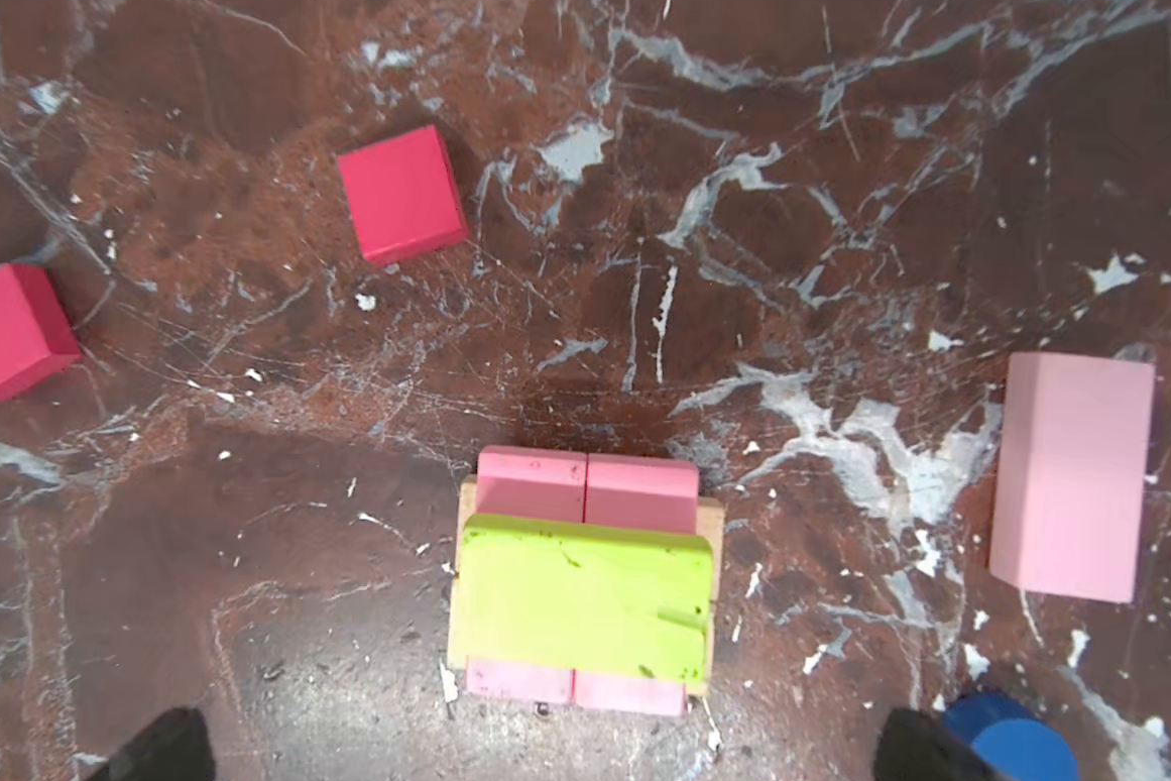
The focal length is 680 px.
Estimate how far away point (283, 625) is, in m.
0.22
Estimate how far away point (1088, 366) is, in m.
0.18
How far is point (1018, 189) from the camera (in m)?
0.20
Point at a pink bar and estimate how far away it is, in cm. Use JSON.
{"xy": [1075, 401], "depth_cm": 18.2}
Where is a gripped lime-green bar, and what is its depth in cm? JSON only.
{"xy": [584, 597], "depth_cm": 16.4}
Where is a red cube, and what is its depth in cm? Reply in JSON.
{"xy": [6, 329], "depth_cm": 20.8}
